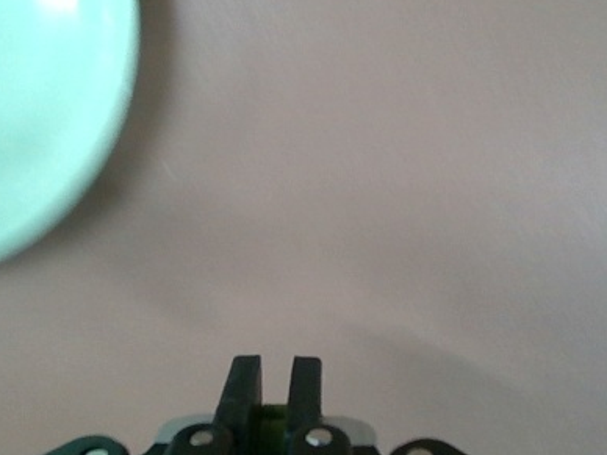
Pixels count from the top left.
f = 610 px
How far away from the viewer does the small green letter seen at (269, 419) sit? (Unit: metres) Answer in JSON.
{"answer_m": 0.150}
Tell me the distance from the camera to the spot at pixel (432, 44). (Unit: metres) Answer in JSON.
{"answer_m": 0.231}
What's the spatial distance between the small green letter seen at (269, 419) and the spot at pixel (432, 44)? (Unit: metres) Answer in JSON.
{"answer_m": 0.155}
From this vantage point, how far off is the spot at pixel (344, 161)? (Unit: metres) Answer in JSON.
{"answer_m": 0.242}
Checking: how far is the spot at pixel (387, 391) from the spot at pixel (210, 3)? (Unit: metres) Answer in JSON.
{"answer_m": 0.174}
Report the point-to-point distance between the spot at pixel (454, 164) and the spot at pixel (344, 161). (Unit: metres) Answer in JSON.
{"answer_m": 0.044}
